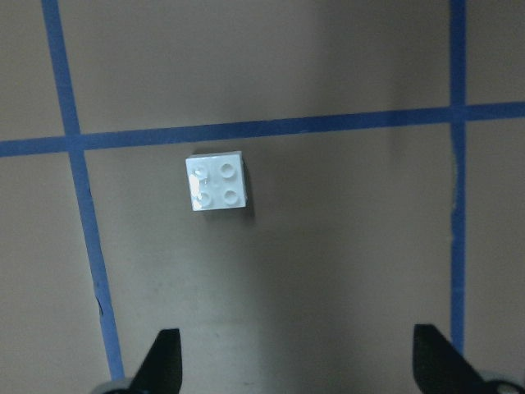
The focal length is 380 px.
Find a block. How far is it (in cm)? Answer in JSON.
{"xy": [216, 174], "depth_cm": 23.6}
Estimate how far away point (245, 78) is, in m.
0.229
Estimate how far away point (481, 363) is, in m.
0.268
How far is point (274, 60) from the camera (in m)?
0.227
